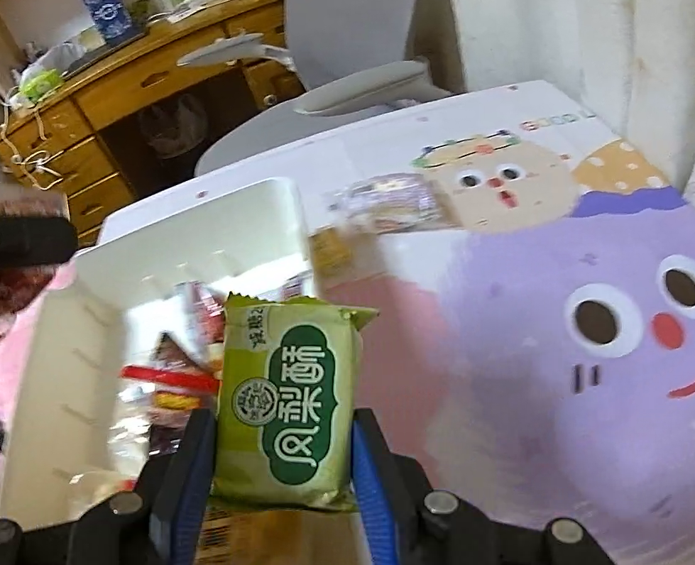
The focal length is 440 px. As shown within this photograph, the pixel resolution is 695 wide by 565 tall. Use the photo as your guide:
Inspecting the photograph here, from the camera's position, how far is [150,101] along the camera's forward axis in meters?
1.104

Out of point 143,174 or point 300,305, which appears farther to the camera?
point 143,174

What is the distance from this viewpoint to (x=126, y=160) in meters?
1.290

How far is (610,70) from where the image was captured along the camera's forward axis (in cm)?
39.5

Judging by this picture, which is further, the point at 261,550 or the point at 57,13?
the point at 57,13

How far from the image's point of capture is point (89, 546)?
0.055 m

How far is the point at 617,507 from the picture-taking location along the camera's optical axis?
8.12 inches

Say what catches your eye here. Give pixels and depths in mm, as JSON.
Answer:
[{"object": "green pineapple-cake pack", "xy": [291, 401], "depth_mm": 115}, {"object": "purple-and-white packet", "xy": [387, 199], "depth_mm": 368}]

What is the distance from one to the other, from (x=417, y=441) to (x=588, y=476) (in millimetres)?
119

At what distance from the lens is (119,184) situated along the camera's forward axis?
125.7cm

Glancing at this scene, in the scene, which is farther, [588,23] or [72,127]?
[72,127]

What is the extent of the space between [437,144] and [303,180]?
0.521 feet

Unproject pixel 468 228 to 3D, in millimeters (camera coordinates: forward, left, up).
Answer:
(379, -109, 48)

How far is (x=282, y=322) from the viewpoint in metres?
0.124

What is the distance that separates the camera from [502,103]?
50.7 cm

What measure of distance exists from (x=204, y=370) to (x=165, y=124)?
1523 millimetres

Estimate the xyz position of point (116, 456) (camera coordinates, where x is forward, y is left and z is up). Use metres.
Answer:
(0.290, 0.180, -0.138)

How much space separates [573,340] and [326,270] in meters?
0.213
